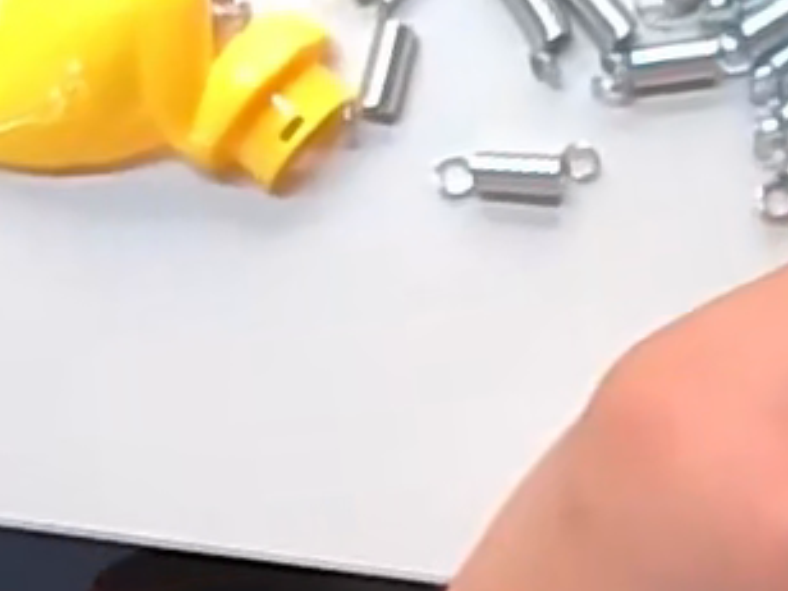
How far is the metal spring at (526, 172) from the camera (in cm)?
26.9
